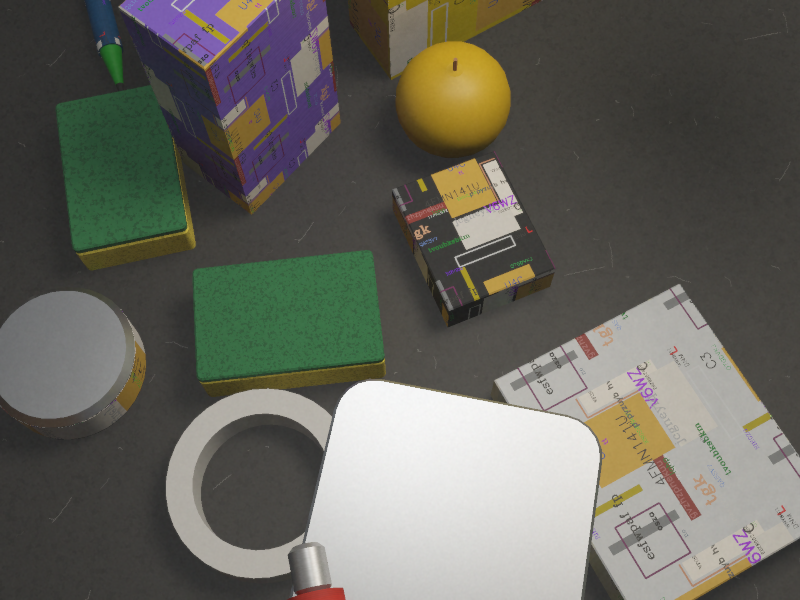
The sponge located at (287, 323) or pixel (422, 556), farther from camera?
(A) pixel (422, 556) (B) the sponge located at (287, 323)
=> B
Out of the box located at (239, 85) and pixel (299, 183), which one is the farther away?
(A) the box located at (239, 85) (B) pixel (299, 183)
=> B
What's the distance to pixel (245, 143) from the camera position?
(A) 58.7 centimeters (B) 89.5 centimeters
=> A
